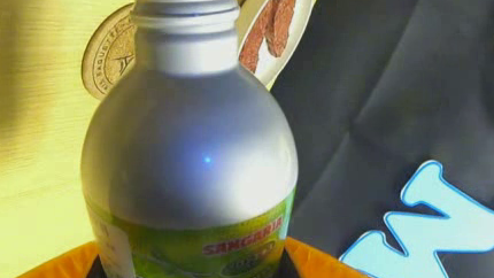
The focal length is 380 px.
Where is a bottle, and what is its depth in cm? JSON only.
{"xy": [191, 146], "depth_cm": 8.3}
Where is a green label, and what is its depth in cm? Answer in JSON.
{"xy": [186, 276], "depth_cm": 9.2}
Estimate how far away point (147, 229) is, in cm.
8.6
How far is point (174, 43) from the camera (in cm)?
8.7
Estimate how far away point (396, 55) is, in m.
0.60
